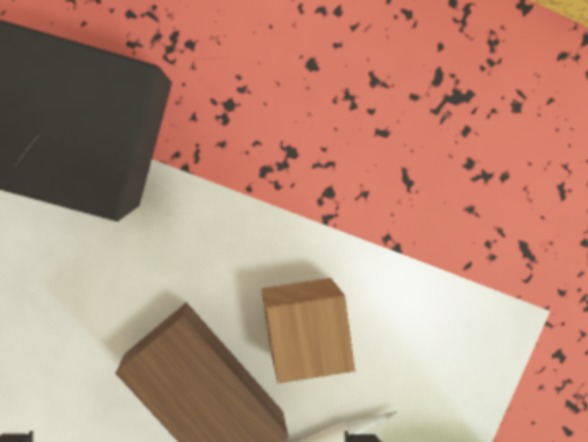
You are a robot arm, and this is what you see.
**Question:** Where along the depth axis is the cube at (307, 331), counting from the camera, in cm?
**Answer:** about 23.6cm

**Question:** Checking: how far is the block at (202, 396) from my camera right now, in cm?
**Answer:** about 24.4cm

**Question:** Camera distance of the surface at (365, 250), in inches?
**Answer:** about 10.6in

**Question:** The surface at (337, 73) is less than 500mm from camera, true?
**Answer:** yes

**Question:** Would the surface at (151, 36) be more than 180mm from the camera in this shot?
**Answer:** yes

